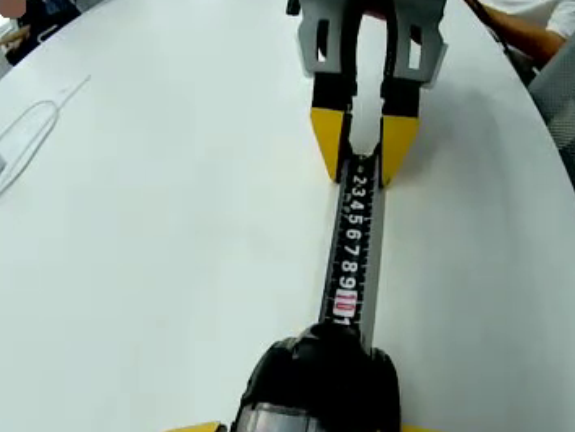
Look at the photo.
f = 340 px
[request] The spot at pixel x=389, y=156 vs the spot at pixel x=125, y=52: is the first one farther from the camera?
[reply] No
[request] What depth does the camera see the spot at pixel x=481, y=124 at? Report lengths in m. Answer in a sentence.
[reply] Measured from the camera, the spot at pixel x=481, y=124 is 0.263 metres away.
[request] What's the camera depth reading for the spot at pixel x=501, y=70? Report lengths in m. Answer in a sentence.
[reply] From the lens, the spot at pixel x=501, y=70 is about 0.324 metres away.
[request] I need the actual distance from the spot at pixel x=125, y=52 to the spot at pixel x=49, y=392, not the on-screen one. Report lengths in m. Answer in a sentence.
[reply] The distance from the spot at pixel x=125, y=52 to the spot at pixel x=49, y=392 is 0.523 metres.
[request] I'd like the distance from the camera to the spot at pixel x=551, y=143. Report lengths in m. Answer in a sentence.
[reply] Measured from the camera, the spot at pixel x=551, y=143 is 0.243 metres away.
